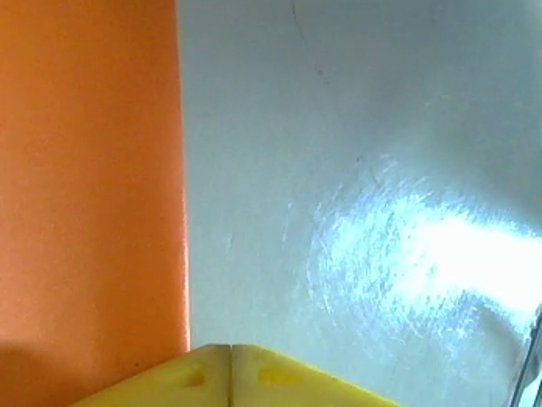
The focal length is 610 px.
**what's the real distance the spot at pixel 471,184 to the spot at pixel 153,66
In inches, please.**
5 in

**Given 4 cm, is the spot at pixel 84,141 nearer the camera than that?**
no

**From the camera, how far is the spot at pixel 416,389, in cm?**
17 cm

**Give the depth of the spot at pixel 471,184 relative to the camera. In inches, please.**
8 in

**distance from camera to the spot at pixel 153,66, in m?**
0.08 m

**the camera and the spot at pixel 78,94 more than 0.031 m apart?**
yes

